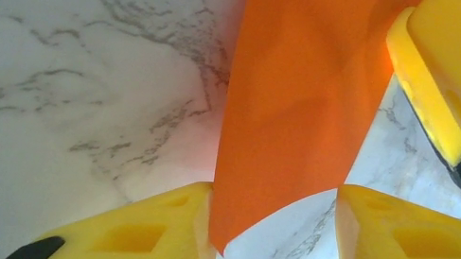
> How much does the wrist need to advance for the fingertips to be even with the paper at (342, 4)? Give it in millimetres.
42 millimetres
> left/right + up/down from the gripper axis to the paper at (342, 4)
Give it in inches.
Right 0.7 inches / up 1.6 inches
